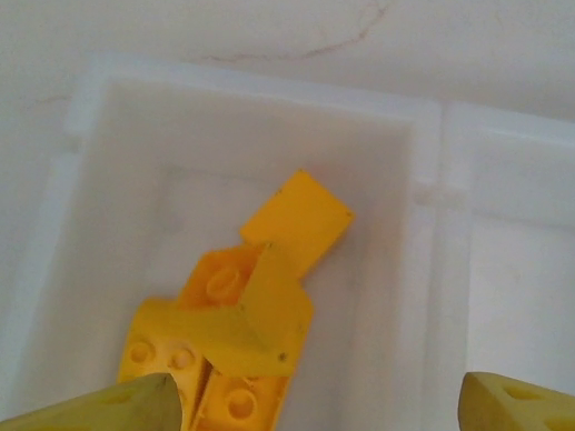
Prompt: what is distance of the point at (484,419) to the camera
Reply in plain English.
Response: Seen from the camera, the point at (484,419) lies at a depth of 77 millimetres.

Prompt: Is the point at (519,77) nearer the camera than the point at (445,132), or is it the reverse? Reply in plain English.
Response: In the comparison between the point at (519,77) and the point at (445,132), the closer to the camera is the point at (445,132).

Prompt: Quick one: the point at (345,2) nearer the lens than the point at (197,416)? Answer yes or no.
Response: No.

Prompt: the depth at the point at (88,234)? Reply in plain English.
Response: The camera depth at the point at (88,234) is 144 millimetres.

Prompt: How much distance lies between the point at (484,419) and the point at (519,77), point to point? Reply in plain English.
Response: Straight-line distance, the point at (484,419) to the point at (519,77): 215 millimetres.

Prompt: How far is it from the point at (284,326) over to the point at (445,132)? Reply in plain English.
Response: Measured point to point, the point at (284,326) and the point at (445,132) are 88 millimetres apart.

Prompt: Depth estimate for the point at (284,326), please. Reply in plain English.
Response: The point at (284,326) appears at a camera distance of 161 millimetres.

Prompt: Not the pixel distance, the real one: how far is the point at (197,416) from the point at (88,234)? Reply in plain English.
Response: A straight line from the point at (197,416) to the point at (88,234) would be 81 millimetres long.

